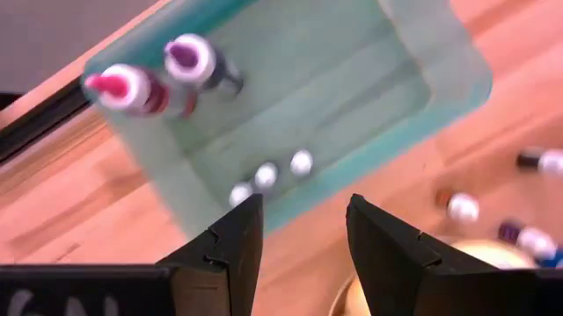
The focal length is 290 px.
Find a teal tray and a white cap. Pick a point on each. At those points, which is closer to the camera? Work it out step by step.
Teal tray: at (364, 68), depth ≈ 26.4 cm
White cap: at (190, 75), depth ≈ 18.0 cm
Comparison: 18.0 < 26.4
Closer to the camera: white cap
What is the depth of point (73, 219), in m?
0.296
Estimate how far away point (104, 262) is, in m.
0.299
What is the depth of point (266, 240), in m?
0.286
